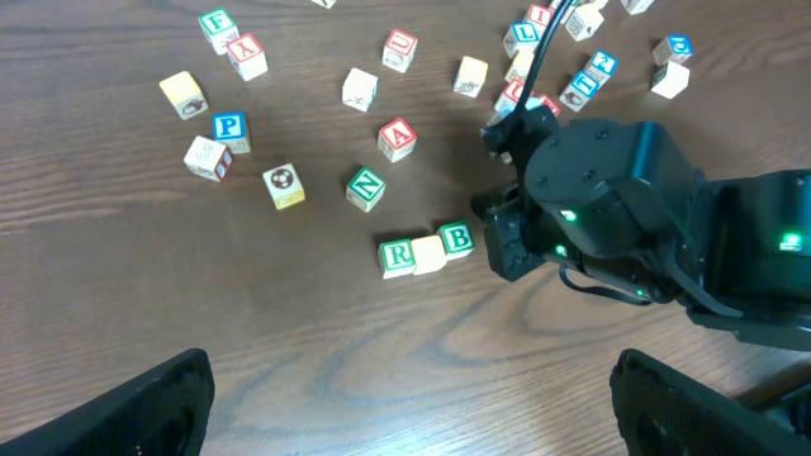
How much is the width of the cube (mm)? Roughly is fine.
About 38 mm
